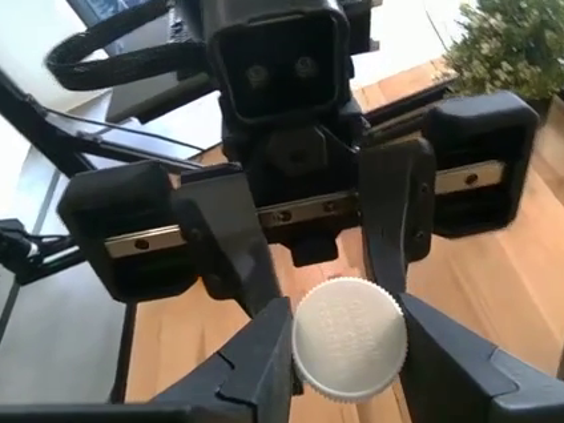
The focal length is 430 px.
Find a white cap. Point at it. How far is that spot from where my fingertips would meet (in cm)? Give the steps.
Where the fingertips would meet: at (348, 313), depth: about 10.9 cm
White cap: at (349, 331), depth: about 9.5 cm
Ahead = object depth - fingertip depth = 9.5 - 10.9 = -1.4 cm
Right of the fingertips: about -0.1 cm
Down from the fingertips: about 0.2 cm
Distance = sqrt(ahead^2 + right^2 + down^2) = sqrt((-1.4)^2 + (-0.1)^2 + 0.2^2) = 1.4 cm
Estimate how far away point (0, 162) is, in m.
3.002
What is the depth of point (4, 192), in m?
2.957
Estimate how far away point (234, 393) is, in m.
0.061
